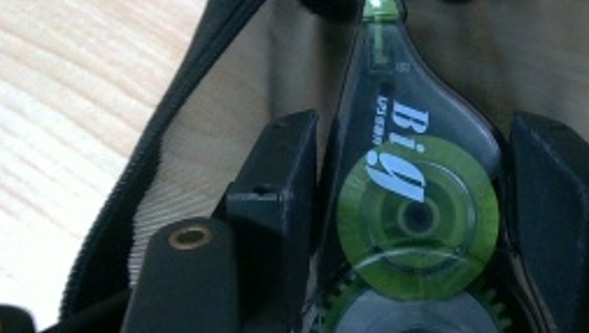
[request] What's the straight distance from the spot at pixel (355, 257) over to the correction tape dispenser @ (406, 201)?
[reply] 0.012 meters
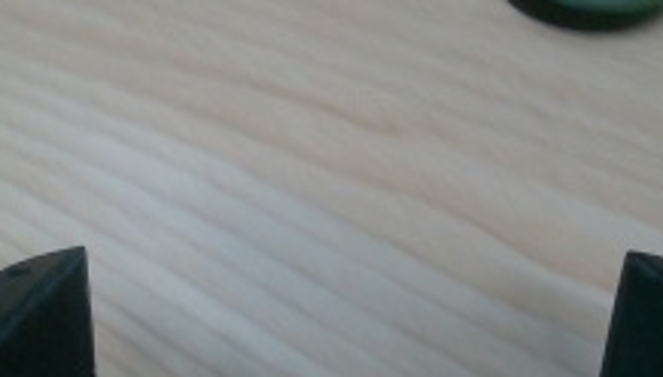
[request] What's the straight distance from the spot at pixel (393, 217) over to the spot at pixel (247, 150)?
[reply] 0.037 meters
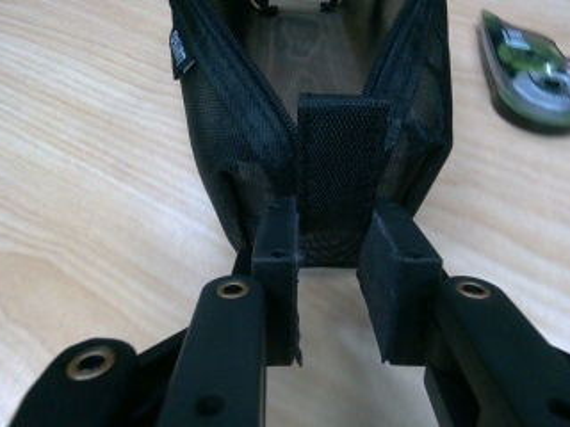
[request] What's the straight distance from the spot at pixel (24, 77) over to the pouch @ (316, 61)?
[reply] 0.167 meters
